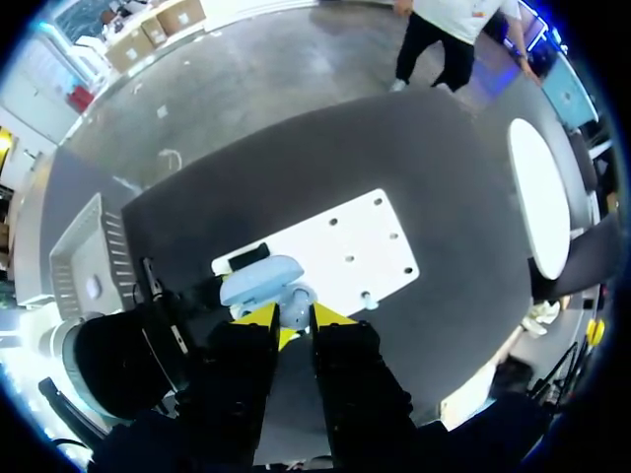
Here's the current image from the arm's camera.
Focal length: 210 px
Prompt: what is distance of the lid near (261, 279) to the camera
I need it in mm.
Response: approximately 101 millimetres

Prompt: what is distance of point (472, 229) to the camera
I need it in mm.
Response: approximately 316 millimetres

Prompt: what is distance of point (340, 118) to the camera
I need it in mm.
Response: approximately 347 millimetres

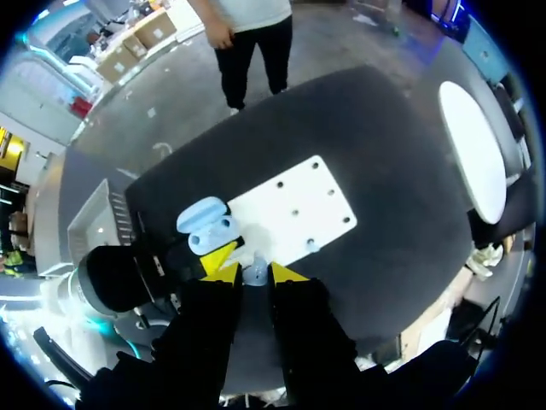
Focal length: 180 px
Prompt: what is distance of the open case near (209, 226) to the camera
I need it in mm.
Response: approximately 155 millimetres

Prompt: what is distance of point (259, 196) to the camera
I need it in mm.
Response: approximately 348 millimetres

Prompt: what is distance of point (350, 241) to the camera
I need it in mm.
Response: approximately 315 millimetres

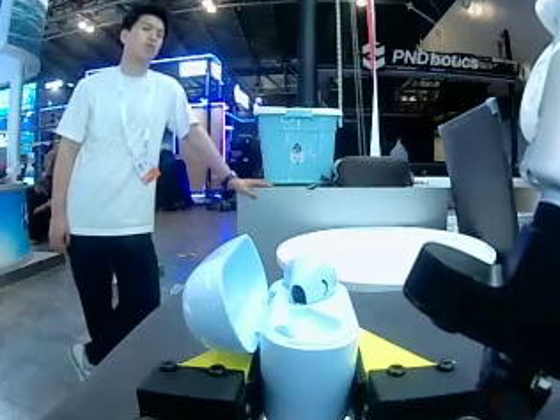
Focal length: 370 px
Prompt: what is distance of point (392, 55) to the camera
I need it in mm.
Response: approximately 4895 millimetres

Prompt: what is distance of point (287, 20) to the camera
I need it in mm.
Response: approximately 5436 millimetres

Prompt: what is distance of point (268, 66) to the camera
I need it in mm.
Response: approximately 5792 millimetres

